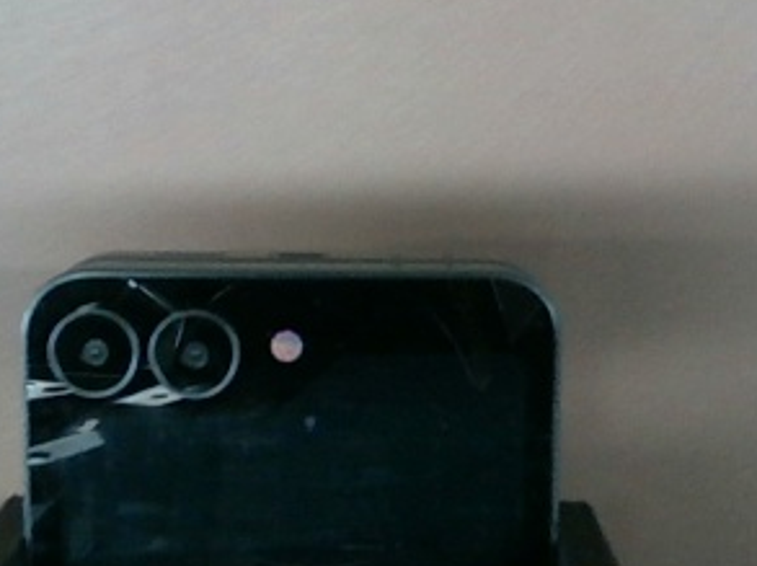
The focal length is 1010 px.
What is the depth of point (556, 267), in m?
0.187
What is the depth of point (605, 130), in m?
0.186
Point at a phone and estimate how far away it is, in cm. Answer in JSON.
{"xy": [293, 450], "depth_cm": 13.7}
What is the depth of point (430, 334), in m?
0.138
